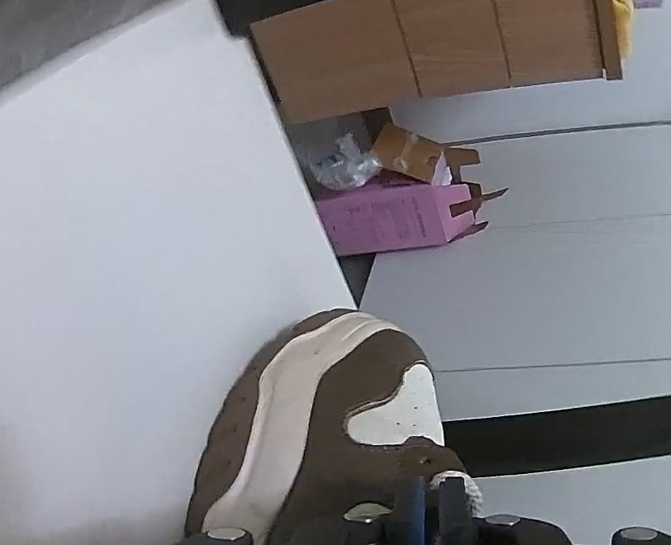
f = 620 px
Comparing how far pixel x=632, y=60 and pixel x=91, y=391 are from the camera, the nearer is pixel x=91, y=391.
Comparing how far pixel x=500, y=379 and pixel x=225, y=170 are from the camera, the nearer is pixel x=225, y=170.
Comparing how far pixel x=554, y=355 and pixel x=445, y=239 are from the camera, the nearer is pixel x=554, y=355.
